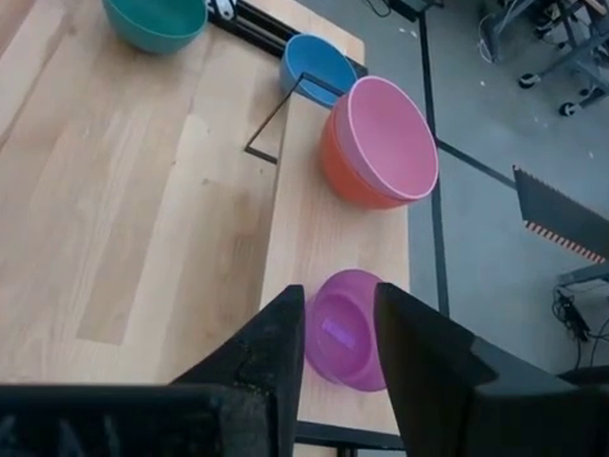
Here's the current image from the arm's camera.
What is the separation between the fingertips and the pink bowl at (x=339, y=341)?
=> 342 mm
